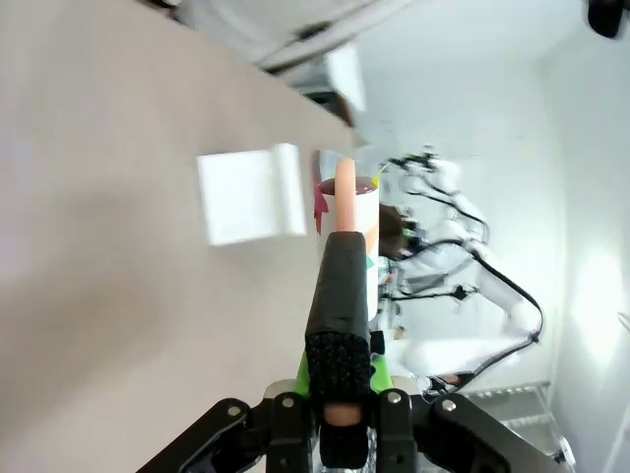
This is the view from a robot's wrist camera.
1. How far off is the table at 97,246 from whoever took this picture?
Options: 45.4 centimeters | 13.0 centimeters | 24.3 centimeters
24.3 centimeters
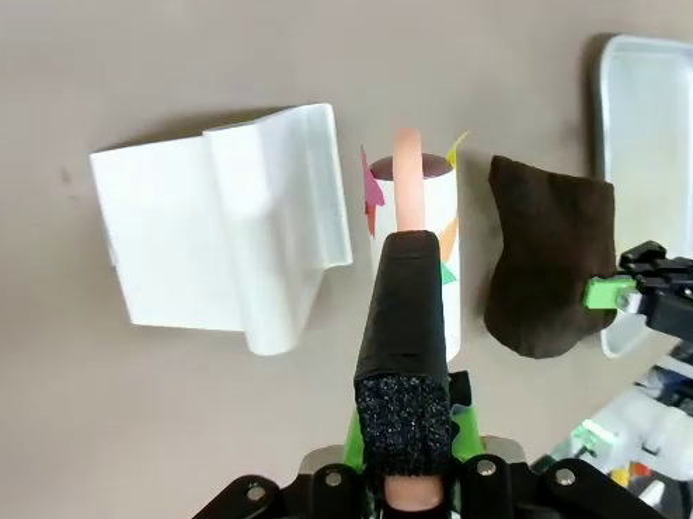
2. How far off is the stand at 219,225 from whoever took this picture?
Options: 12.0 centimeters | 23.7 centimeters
23.7 centimeters
